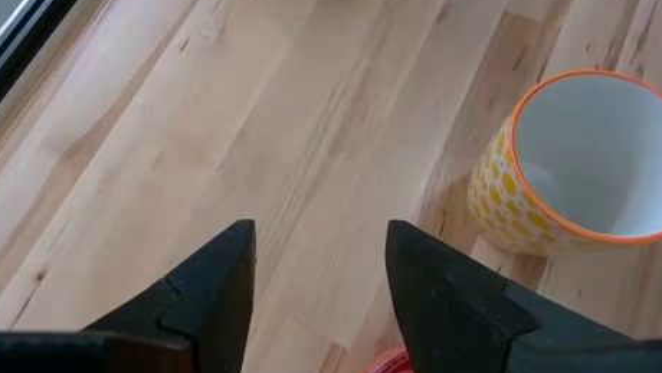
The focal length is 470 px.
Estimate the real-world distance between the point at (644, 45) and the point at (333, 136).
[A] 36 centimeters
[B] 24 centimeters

B

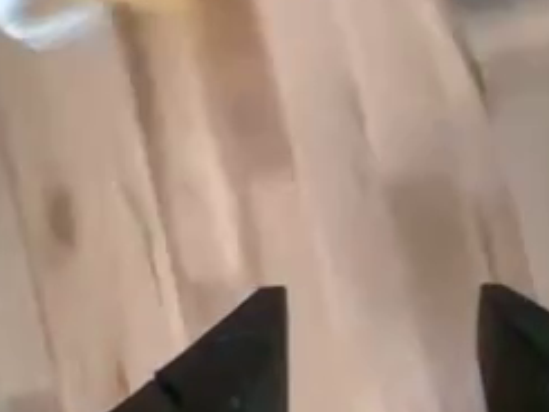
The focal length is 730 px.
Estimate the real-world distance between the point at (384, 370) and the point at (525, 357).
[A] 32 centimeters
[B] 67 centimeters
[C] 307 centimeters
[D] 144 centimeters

A

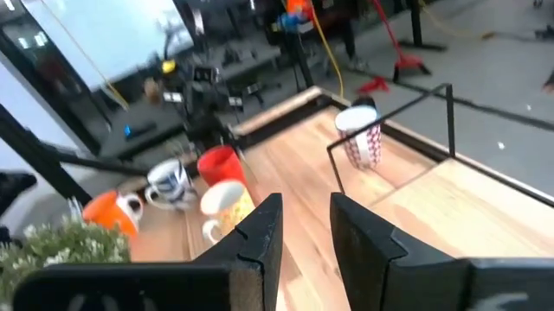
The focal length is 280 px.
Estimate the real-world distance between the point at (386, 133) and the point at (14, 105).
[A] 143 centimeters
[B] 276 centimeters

B

